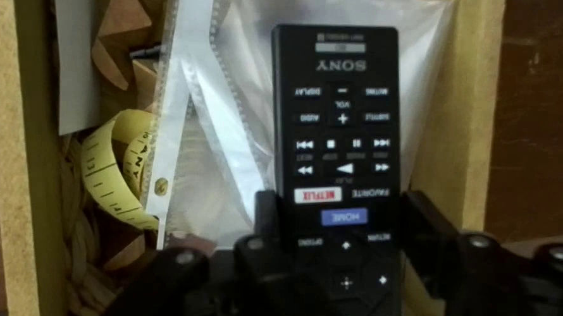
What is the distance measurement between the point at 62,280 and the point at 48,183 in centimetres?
4.6

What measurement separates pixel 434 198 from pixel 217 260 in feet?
0.41

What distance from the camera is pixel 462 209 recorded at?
0.19m

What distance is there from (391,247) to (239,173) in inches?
2.43

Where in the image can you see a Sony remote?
[340,119]

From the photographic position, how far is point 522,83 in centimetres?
34.1

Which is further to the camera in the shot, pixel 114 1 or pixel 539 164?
pixel 539 164

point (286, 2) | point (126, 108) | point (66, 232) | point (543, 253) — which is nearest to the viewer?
point (543, 253)

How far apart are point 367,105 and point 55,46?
0.13 metres

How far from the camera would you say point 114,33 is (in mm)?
240

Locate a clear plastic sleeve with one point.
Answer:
(229,119)

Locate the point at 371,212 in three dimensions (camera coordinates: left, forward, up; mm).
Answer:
(-31, 160, -19)

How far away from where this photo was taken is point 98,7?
0.24m

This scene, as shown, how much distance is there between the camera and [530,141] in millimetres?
351

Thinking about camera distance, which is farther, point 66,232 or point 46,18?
point 66,232

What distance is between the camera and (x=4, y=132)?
6.06 inches

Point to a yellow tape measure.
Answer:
[104, 182]

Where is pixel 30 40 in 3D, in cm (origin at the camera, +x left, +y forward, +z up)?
(9.3, 16.7, 4.4)

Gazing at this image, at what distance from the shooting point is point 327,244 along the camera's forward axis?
0.16m

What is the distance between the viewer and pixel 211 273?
0.12m
